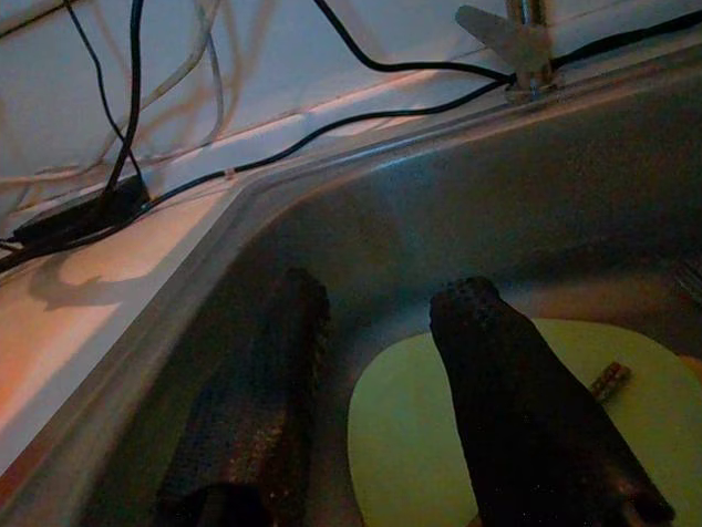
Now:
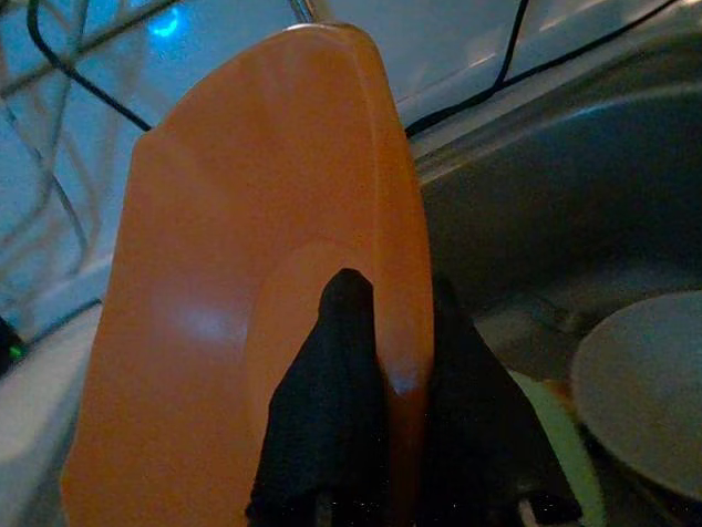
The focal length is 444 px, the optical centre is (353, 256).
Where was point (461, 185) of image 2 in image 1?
[637, 114]
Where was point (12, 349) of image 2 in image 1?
[140, 204]
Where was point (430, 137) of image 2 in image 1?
[607, 61]
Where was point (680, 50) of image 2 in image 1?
out of view
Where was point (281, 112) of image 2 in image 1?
out of view
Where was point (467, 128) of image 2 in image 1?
[659, 54]
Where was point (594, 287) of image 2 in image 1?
out of view
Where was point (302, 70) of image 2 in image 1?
out of view
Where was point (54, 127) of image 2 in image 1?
out of view
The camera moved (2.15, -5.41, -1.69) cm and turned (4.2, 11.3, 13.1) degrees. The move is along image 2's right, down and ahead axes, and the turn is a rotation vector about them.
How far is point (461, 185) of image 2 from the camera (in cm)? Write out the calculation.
In image 1: (637, 114)
Lens distortion: small
Without the rotation = (637, 114) rotated by (-4.2, -11.3, -13.1) degrees = (492, 115)
Shift in y = 115 − 185 = -70 px
Pixels from centre = 115 − 256 = -141 px
Depth = (focal length × move down − pixels from centre × move ahead) ÷ shift = (444 × (-5.41) − (-141) × (-1.69)) ÷ (-70) = (-2402.04 − 238.29) ÷ (-70) = -2640.33 ÷ (-70) = 37.7 cm
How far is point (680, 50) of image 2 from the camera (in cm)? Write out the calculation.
In image 1: out of view, so can't triangulate
Depth by eye ≈ 34.4 cm
